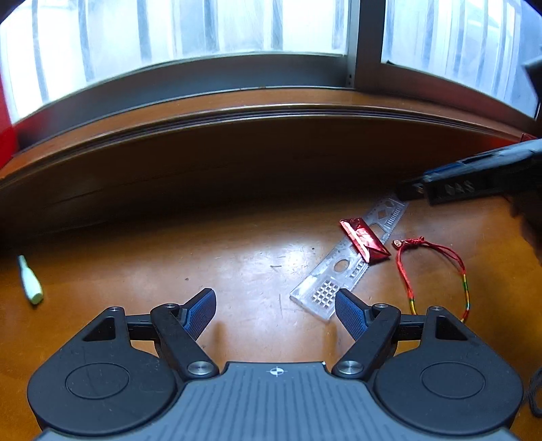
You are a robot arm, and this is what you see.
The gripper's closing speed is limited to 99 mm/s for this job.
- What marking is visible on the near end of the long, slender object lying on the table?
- Its near end bears a grid of small, dark, button-like marks.
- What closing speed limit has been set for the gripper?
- 99 mm/s.
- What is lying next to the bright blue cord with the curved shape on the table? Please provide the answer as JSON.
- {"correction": "The curved cord is mainly red, not bright blue.", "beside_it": "a long grey object with a small red item resting across it"}
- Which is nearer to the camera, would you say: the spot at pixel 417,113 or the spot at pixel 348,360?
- the spot at pixel 348,360
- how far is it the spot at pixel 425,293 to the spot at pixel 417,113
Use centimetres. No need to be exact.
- 22 cm
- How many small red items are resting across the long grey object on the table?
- Only one.
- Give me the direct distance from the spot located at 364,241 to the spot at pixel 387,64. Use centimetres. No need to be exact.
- 28 cm
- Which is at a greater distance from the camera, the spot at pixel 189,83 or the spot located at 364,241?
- the spot at pixel 189,83
